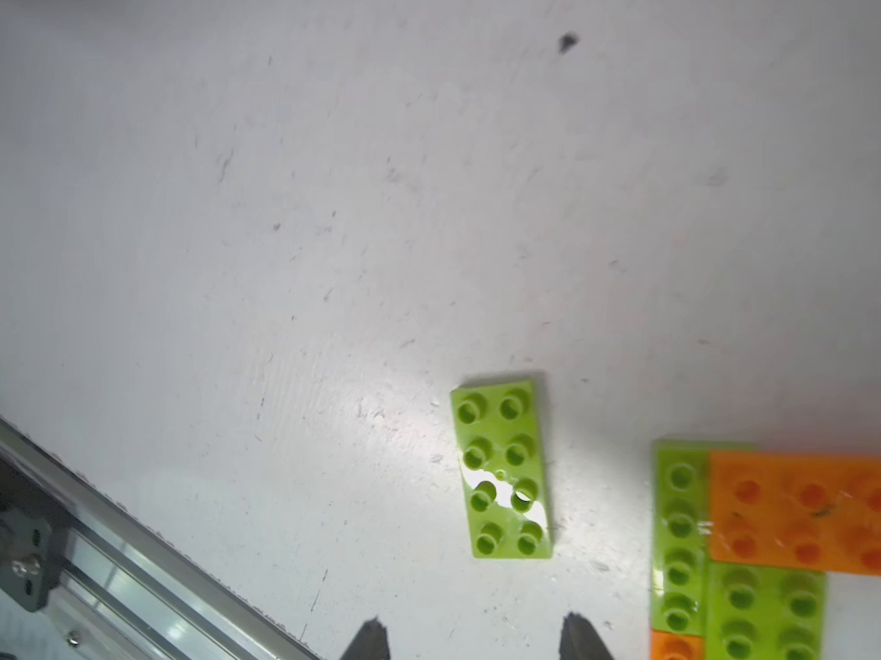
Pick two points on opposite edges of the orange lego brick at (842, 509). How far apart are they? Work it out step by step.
True size ~ 3.2 cm
Opposite edges: (840, 571), (845, 457)
Apparent size = sqrt((845 - 840)**2 + (571 - 457)**2) = 114 px
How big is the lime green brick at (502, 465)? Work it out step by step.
True size ~ 6.2 cm
Opposite edges: (491, 385), (515, 557)
Apparent size = sqrt((515 - 491)**2 + (557 - 385)**2) = 174 px
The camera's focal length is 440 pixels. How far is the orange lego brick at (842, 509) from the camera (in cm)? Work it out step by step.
Depth = focal length * true size / apparent size = 440 * 3.2 / 114 = 12.4 cm
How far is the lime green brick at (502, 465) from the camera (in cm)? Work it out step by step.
Depth = focal length * true size / apparent size = 440 * 6.2 / 174 = 15.7 cm
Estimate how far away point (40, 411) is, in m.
0.242
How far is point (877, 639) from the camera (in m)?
0.141
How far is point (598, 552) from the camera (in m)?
0.163
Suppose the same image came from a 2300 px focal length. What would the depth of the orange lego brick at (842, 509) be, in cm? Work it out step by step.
Depth = focal length * true size / apparent size = 2300 * 3.2 / 114 = 64.6 cm
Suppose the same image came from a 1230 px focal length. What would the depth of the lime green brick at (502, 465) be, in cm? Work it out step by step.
Depth = focal length * true size / apparent size = 1230 * 6.2 / 174 = 43.8 cm
